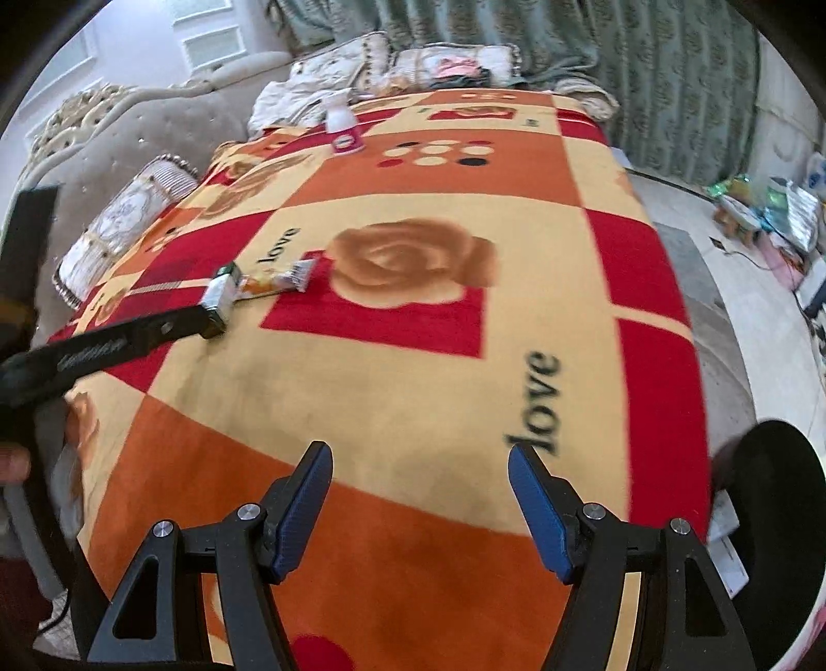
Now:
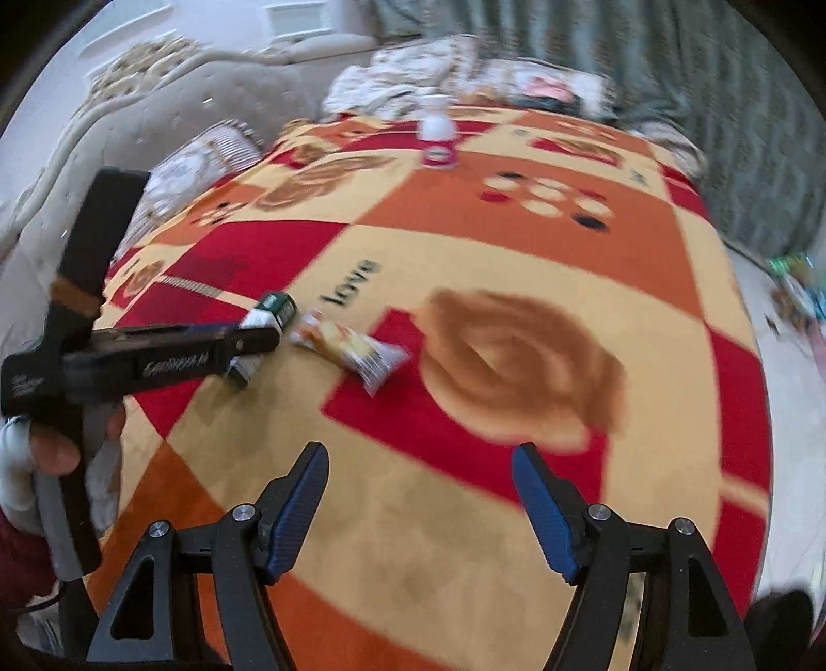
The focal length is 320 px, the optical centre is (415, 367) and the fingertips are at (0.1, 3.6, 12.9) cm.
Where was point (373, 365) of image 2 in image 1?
[296, 289]
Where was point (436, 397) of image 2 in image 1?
[342, 294]
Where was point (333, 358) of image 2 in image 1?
[267, 294]
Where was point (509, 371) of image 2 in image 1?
[397, 266]
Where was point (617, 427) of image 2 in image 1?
[492, 282]
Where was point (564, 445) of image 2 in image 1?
[444, 299]
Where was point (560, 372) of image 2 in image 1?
[438, 257]
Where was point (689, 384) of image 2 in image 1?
[565, 247]
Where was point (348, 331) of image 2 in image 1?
[278, 274]
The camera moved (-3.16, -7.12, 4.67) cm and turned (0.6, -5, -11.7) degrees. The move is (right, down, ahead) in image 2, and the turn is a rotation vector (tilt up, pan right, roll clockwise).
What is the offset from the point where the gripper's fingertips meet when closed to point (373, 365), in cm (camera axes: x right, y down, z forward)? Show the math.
Same point in image 1: (296, 289)
Lens distortion: too large to triangulate
Estimated depth ≈ 16.9 cm
Right of the camera = (x - centre x) × depth / focal length = (373 - 415) × 16.9 / 320 = -2.2 cm
Down from the camera = (y - centre y) × depth / focal length = (365 - 367) × 16.9 / 320 = -0.1 cm
Offset = (right, down, depth) - fingertips = (-2.2, -0.1, 16.9) - (0.1, 3.6, 12.9) = (-2.3, -3.7, 4.0) cm
Between the fingers? no
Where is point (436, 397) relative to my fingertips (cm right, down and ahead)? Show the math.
Same point in image 1: (342, 294)
Lens distortion: small
Corrected for the turn = (342, 294) rotated by (-0.6, 5, 11.7) degrees = (386, 288)
Parallax in y = 288 - 397 = -109 px
Pixels from centre = 288 - 367 = -79 px
Depth = (focal length × move down - pixels from centre × move ahead) / parallax = (320 × (-7.12) - (-79) × 4.67) / (-109) = (-2278.4 - (-368.93)) / (-109) = -1909.47 / (-109) = 17.5 cm
Right of the camera = (x - centre x) × depth / focal length = (436 - 415) × 17.5 / 320 = 1.1 cm
Down from the camera = (y - centre y) × depth / focal length = (397 - 367) × 17.5 / 320 = 1.6 cm
Offset = (right, down, depth) - fingertips = (1.1, 1.6, 17.5) - (0.1, 3.6, 12.9) = (1.0, -2.0, 4.6) cm
Between the fingers? no
